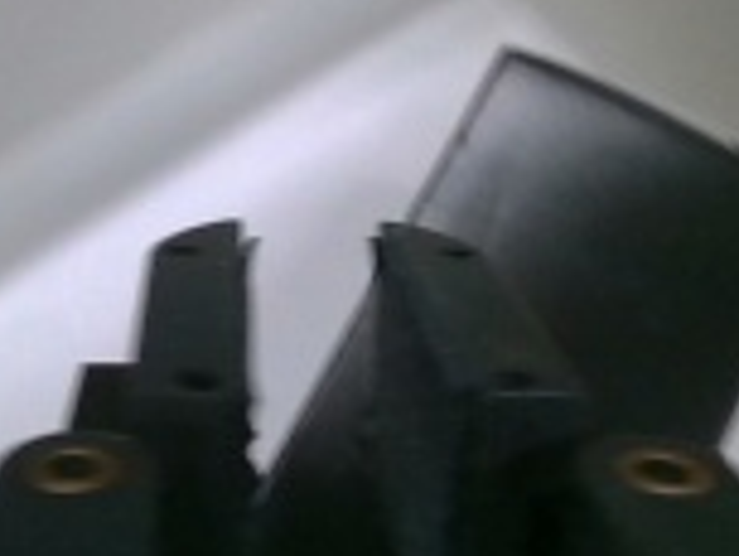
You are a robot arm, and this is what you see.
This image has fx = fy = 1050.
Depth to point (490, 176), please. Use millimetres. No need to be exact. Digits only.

147

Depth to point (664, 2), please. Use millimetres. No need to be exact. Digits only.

188

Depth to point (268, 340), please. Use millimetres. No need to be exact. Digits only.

196

